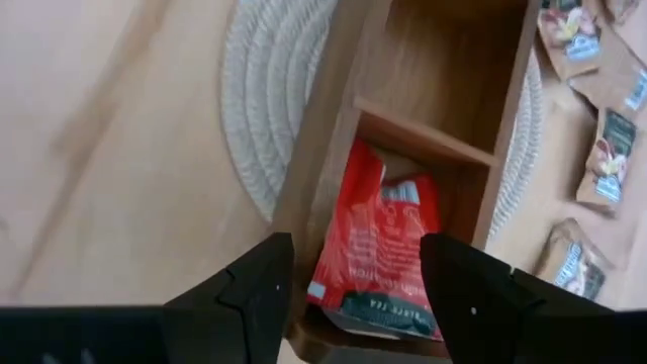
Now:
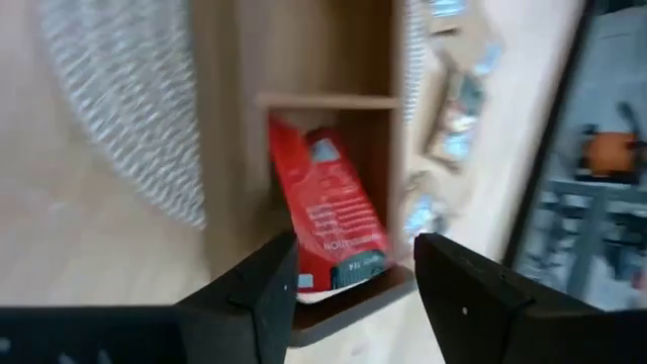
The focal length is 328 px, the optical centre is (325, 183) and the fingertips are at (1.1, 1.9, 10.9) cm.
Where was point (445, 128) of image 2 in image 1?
[593, 170]
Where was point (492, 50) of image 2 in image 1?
[639, 81]
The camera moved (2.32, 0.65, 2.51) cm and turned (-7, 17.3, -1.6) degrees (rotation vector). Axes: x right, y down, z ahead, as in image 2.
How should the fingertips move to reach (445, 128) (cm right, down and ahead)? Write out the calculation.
In image 1: (593, 170)
Lens distortion: small, but the point shifts too little to triangulate reliably
Depth by eye ~ 25.5 cm
Right of the camera = (x - centre x) * depth / focal length = (445 - 325) * 25.5 / 328 = 9.3 cm
Down from the camera = (y - centre y) * depth / focal length = (128 - 183) * 25.5 / 328 = -4.3 cm
Offset = (right, down, depth) - fingertips = (9.3, -4.3, 25.5) - (1.1, 1.9, 10.9) = (8.2, -6.2, 14.6) cm
Between the fingers? no
